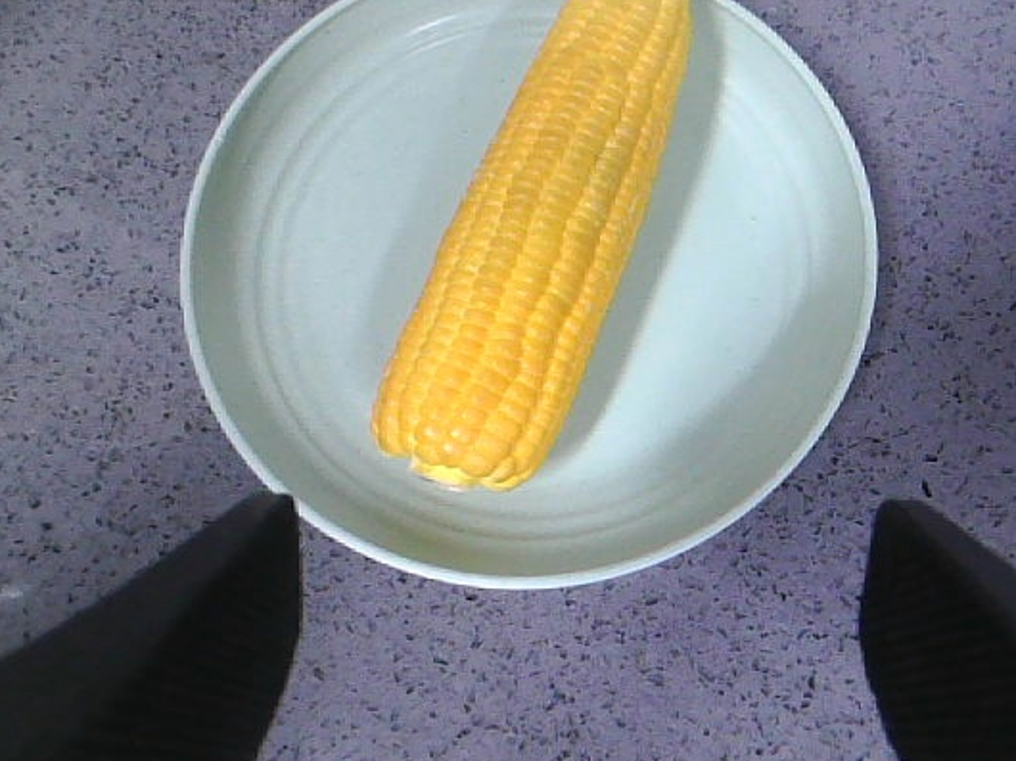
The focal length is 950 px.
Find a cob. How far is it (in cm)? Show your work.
Location: (485, 368)
Opposite edges: (484, 159), (638, 227)
Span in the image = √((638 − 484)² + (227 − 159)²) = 168 px
True span ≈ 4.5 cm
Distance = focal length × true span ÷ span in the image = 950 × 4.5 ÷ 168 = 25.4 cm
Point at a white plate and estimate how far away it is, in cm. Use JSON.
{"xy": [346, 152], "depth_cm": 29.2}
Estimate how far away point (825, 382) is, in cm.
26.7
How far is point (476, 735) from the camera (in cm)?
24.9
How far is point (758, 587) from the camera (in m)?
0.262
